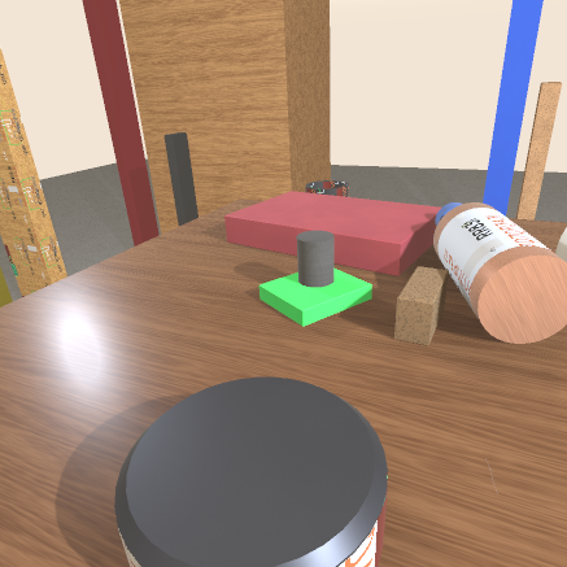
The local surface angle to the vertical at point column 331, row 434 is 90 deg.
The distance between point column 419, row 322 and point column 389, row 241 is 10.4 centimetres.
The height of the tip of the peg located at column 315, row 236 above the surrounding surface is 3.3 centimetres.
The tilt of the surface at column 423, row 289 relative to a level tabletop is 0 deg.
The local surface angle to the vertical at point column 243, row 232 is 0 deg.
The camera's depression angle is 24 deg.
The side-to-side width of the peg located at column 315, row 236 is 2.6 centimetres.
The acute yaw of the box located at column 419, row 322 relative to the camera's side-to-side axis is 62 deg.
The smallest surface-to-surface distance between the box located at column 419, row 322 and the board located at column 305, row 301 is 2.9 centimetres.
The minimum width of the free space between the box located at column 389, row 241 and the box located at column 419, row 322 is 4.6 centimetres.
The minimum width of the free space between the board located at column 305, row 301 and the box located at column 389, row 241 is 2.7 centimetres.
